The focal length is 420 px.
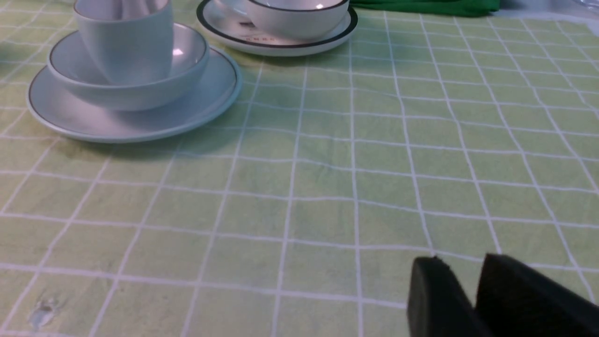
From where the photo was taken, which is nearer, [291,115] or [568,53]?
[291,115]

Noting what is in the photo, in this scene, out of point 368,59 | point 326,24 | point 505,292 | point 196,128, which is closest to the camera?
point 505,292

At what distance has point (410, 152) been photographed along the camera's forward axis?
14.44 inches

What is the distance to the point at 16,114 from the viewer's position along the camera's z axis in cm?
37.0

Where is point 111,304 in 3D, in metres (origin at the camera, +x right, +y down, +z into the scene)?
(-0.112, 0.073, 0.244)

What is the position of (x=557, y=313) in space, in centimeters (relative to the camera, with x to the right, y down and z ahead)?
(4.8, 2.6, 8.2)

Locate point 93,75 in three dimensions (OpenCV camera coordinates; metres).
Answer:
(-0.186, -0.088, 0.371)

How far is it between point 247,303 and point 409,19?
0.47 meters

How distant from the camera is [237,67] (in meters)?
0.41

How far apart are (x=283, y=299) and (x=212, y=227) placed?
7.3cm

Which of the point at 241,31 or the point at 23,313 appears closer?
the point at 23,313

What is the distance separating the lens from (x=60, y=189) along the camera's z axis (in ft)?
1.01

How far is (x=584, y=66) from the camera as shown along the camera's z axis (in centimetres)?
51.1

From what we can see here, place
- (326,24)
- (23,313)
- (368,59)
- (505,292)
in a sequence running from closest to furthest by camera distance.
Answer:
1. (505,292)
2. (23,313)
3. (326,24)
4. (368,59)

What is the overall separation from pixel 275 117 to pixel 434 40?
0.873 ft

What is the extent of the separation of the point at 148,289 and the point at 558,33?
605 millimetres

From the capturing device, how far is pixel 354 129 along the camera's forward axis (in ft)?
1.27

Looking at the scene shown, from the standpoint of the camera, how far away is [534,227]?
311mm

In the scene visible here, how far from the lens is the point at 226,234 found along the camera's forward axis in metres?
0.29

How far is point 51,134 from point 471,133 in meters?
0.36

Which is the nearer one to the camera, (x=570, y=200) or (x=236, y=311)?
(x=236, y=311)

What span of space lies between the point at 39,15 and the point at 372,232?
19.45 inches

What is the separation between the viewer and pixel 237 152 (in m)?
0.35
